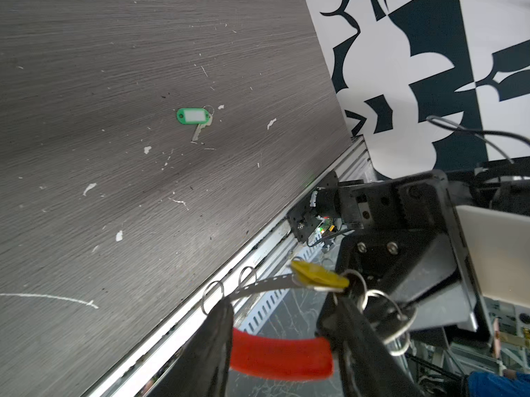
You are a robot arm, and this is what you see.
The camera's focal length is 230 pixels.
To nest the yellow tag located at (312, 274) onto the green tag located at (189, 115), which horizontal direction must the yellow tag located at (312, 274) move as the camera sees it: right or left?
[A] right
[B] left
B
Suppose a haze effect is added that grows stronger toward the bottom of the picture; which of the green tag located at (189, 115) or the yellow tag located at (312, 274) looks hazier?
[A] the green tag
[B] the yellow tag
B
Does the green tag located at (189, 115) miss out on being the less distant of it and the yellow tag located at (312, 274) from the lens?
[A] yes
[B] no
A
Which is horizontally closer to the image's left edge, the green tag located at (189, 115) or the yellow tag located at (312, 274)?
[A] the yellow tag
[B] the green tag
B
